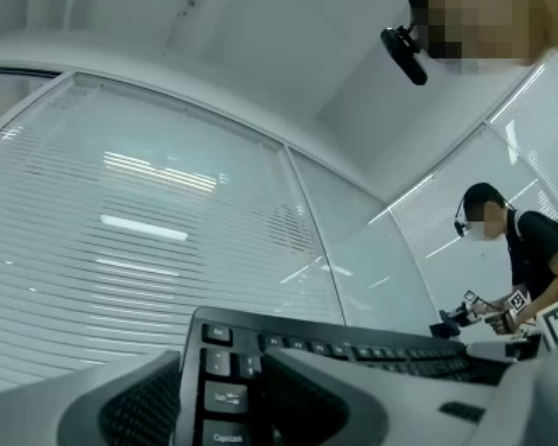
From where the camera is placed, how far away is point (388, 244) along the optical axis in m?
1.421

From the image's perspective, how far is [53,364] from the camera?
0.169 meters

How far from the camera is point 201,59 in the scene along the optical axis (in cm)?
164.3

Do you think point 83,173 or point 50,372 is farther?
point 83,173

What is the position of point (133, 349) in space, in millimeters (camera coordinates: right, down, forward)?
(-260, 235, 282)

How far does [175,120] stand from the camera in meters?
0.841

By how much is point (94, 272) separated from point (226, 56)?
220.8 cm

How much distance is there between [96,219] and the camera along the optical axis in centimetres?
37.4

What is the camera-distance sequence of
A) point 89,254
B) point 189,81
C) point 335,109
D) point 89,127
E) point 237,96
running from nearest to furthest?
point 89,254 → point 89,127 → point 189,81 → point 237,96 → point 335,109

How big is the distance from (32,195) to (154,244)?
340 mm

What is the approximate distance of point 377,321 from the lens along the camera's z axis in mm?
827

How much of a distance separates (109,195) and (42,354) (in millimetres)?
406

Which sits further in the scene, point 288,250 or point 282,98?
point 282,98

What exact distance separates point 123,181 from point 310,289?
0.673 meters

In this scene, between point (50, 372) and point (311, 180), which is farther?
point (311, 180)

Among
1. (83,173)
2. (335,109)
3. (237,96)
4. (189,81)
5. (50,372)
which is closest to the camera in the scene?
(50,372)

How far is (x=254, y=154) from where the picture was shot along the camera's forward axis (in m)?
1.073

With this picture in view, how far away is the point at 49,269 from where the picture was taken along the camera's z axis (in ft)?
0.805

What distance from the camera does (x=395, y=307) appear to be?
3.295 ft

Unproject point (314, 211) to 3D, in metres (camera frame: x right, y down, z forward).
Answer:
(0.164, -0.055, 0.999)

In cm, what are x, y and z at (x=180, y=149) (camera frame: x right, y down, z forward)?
(-36.0, -29.2, 72.9)

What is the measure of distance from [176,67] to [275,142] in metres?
0.861

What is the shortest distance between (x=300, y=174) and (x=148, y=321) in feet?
3.375
